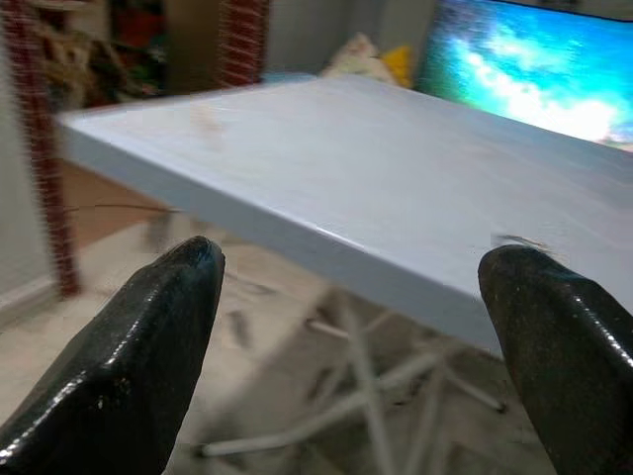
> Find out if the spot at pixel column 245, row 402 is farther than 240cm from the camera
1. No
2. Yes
1.
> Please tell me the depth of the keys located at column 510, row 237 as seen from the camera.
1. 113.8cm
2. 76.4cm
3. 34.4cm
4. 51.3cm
3.
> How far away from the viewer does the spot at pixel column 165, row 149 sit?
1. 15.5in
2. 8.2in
1.
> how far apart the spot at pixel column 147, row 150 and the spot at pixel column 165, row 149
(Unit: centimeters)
1.6cm
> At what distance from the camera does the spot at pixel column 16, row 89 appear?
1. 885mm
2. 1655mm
1.
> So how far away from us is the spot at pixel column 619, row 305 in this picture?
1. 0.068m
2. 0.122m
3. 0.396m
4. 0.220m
1.
